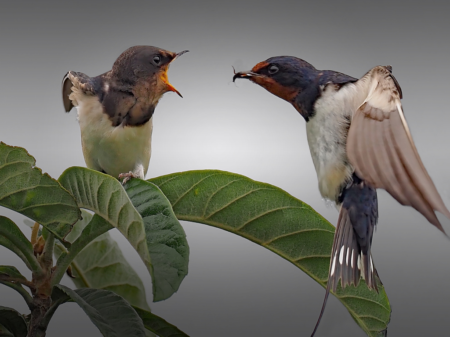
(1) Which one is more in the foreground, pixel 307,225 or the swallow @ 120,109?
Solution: Pixel 307,225
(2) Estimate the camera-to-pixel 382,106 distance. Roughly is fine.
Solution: 28 centimeters
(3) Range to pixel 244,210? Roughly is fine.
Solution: 30 centimeters
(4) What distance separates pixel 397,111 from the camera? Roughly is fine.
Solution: 28 centimeters
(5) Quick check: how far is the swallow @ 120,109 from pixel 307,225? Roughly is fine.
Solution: 12 centimeters
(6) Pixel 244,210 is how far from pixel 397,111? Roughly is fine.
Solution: 8 centimeters
